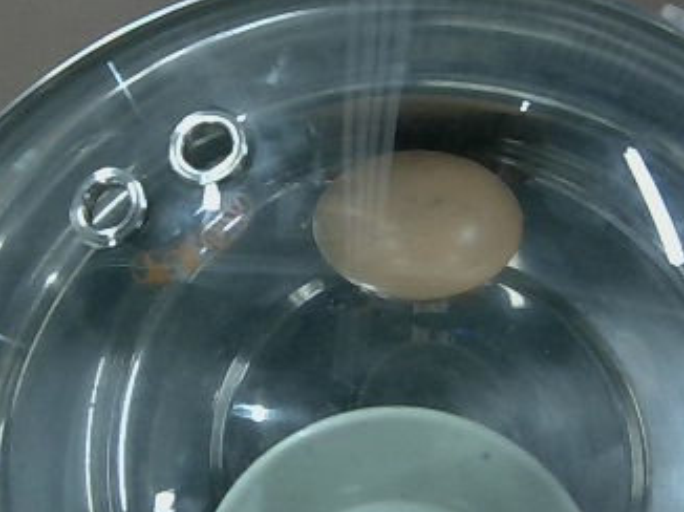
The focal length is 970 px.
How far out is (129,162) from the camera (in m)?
0.222

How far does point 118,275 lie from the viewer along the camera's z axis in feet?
0.807

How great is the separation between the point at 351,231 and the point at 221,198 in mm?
46

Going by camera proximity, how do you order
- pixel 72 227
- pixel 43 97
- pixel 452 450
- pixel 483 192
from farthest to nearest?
pixel 483 192 > pixel 72 227 > pixel 43 97 > pixel 452 450

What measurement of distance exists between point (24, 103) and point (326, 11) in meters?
0.067

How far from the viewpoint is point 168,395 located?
0.291m

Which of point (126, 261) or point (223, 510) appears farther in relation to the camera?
point (126, 261)

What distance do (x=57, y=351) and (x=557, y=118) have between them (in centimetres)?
13.4

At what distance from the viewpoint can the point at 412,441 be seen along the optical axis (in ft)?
0.545

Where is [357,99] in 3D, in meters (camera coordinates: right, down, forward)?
(0.004, -0.038, 0.237)

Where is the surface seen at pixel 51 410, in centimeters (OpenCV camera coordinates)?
(-7.3, 3.9, 24.4)

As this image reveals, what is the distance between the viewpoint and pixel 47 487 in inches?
9.65

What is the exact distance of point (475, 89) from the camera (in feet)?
0.748

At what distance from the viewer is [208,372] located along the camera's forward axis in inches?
11.80

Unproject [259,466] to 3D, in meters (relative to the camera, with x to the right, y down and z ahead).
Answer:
(-0.015, 0.037, 0.172)

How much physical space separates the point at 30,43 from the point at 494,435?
0.872ft

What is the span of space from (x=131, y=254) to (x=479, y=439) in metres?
0.114

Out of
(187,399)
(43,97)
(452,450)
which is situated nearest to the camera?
(452,450)

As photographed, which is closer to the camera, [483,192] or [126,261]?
[126,261]

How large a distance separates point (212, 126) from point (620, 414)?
0.152m

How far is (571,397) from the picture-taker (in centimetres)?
29.6

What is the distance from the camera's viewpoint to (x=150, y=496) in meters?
0.283

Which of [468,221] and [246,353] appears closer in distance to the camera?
[468,221]
